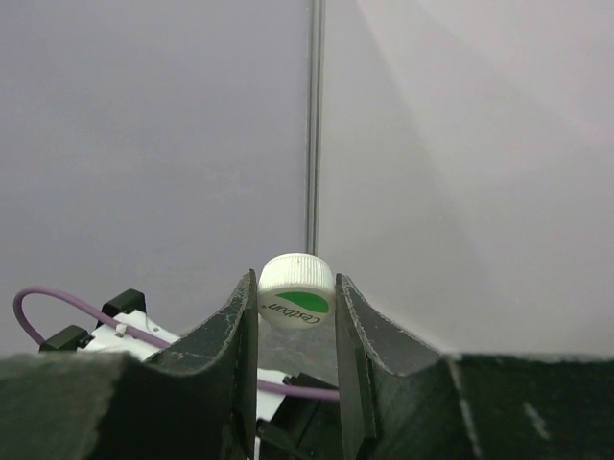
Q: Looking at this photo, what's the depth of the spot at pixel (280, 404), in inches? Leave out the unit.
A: 11.2
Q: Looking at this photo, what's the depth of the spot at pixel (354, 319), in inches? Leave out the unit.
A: 3.9
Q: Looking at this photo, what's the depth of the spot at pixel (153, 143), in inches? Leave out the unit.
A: 31.9
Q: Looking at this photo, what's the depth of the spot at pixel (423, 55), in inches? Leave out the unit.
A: 30.1
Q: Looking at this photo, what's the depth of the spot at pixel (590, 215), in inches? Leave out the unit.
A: 24.0
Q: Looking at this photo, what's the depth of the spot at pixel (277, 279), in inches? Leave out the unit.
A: 5.1
